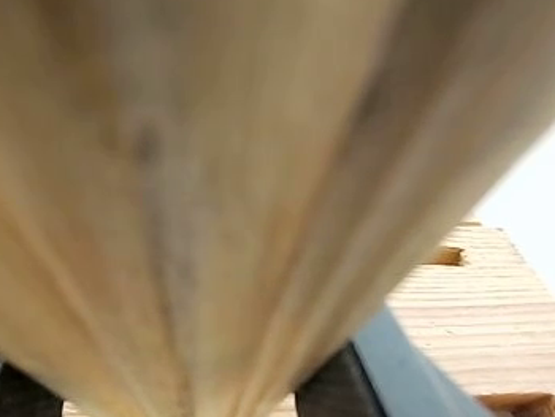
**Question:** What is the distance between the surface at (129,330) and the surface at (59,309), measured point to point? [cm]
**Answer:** Close to 0.9 centimetres.

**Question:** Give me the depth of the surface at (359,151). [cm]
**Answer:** That's 4.6 centimetres.

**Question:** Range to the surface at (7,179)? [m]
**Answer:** The surface at (7,179) sits about 0.041 metres away.

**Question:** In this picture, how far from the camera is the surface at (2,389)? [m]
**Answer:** Roughly 0.059 metres.

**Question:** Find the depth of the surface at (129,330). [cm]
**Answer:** Somewhere near 5.7 centimetres.

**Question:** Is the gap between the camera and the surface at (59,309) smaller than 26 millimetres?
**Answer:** no

